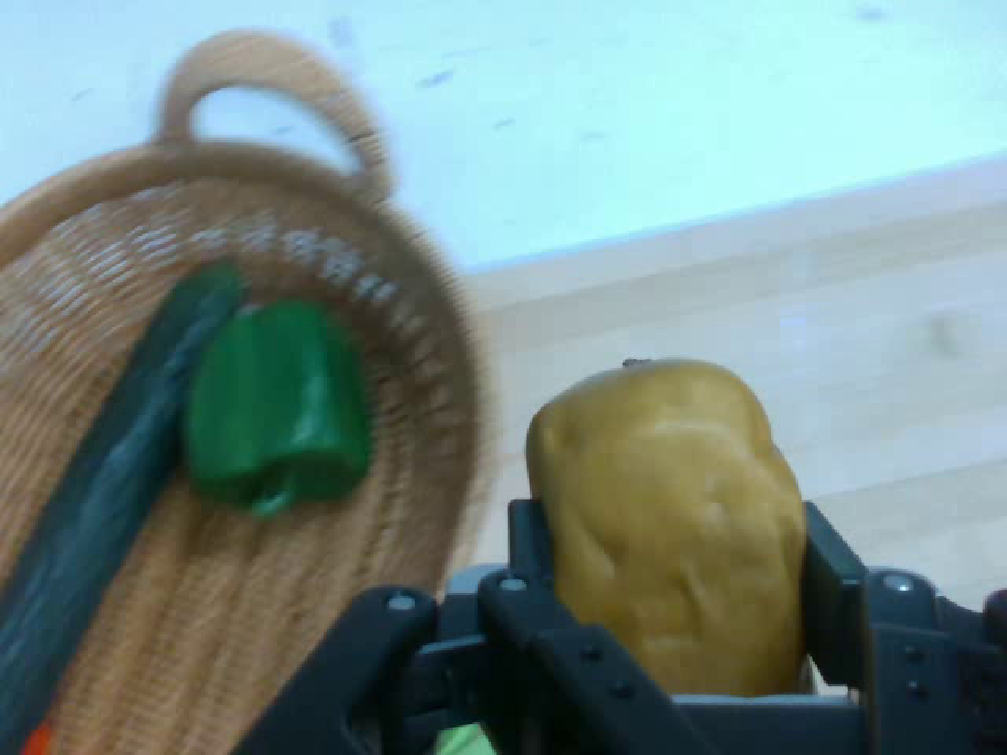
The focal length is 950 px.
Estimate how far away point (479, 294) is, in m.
0.46
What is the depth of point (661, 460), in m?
0.16
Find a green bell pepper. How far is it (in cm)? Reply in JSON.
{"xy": [277, 408], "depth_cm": 37.2}
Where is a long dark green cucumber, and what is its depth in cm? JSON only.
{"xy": [95, 504], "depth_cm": 36.8}
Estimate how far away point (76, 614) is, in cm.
35.8
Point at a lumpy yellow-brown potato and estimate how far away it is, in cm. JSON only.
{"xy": [669, 519], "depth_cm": 15.5}
